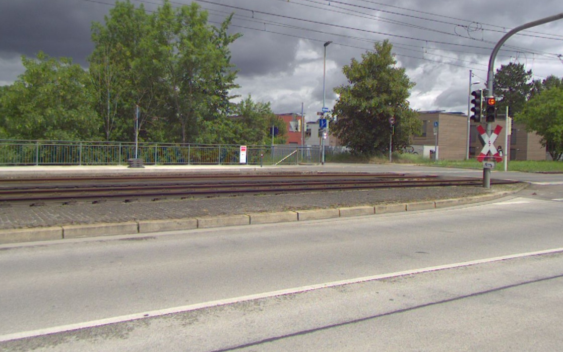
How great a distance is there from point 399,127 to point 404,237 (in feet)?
109

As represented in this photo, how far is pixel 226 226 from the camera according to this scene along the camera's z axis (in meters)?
8.86

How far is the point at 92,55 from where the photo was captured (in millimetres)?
33952

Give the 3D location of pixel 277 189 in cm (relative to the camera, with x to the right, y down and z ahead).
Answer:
(-12, 36, 1421)

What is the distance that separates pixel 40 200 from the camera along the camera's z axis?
33.3 feet

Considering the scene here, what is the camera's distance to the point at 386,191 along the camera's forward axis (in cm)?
1414

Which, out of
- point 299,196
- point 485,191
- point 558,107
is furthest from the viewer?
point 558,107

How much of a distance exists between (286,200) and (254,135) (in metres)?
24.5

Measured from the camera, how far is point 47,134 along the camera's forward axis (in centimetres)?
2381

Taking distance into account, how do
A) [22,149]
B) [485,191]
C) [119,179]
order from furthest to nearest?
[22,149] > [485,191] > [119,179]

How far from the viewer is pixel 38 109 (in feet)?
79.7

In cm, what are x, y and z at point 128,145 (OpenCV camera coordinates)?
(-951, -181, 2993)

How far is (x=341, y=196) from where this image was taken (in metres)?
12.5

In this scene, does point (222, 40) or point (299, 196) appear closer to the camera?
point (299, 196)

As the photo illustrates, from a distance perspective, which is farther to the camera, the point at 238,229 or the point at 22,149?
the point at 22,149

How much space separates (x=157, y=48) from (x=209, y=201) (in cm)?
2095

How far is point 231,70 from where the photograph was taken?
33.0 m

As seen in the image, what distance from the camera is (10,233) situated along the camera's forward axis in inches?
279

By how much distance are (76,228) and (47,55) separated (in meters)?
21.5

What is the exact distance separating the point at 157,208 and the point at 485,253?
571 centimetres

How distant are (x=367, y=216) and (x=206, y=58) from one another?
19.9m

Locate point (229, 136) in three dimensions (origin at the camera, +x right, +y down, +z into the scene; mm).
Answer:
(-3848, -2776, 35920)

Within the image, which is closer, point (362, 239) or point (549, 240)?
point (362, 239)
